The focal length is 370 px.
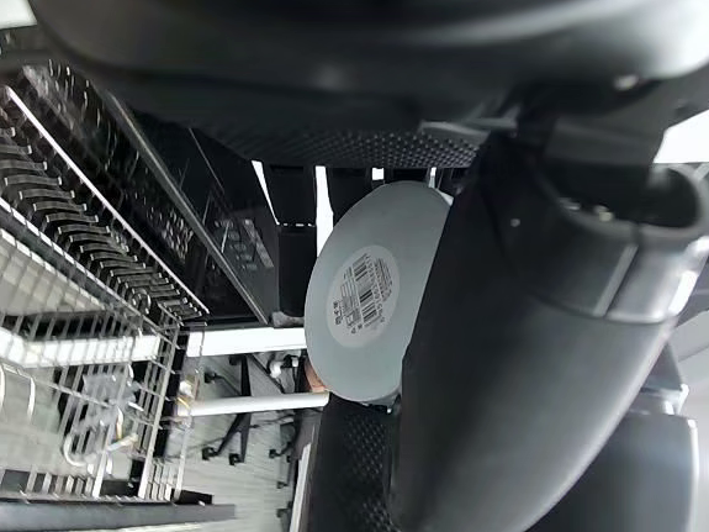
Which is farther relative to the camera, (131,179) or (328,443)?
(131,179)

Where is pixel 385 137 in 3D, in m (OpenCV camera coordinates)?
(0.007, -0.028, 0.081)

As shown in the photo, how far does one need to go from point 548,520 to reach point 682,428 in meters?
0.04

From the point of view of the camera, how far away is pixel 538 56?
0.04m

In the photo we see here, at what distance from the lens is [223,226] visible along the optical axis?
1.628 feet

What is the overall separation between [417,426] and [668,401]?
0.195 ft

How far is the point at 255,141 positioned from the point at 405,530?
8.9 centimetres

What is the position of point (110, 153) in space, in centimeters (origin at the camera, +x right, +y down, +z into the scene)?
(-26.3, -12.1, 42.2)

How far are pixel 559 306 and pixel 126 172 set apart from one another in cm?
50.5

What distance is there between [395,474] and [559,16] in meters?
0.08

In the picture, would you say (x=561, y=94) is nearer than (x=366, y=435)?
Yes

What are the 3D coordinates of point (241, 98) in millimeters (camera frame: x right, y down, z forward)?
(-15, -22, 50)

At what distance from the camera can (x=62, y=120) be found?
38.3 cm

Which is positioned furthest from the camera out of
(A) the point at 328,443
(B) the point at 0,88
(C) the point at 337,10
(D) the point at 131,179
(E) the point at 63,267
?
(E) the point at 63,267

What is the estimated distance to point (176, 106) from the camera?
2.09 inches

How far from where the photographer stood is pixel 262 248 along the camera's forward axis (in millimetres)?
534

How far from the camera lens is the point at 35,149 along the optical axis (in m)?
0.40

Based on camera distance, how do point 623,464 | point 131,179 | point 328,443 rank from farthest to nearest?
point 131,179 → point 328,443 → point 623,464

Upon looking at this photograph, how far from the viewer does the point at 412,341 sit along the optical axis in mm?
66

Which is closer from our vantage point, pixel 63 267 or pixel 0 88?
pixel 0 88

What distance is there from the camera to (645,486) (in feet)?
0.23

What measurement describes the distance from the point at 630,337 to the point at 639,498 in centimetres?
5.4

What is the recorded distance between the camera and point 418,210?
10.2cm
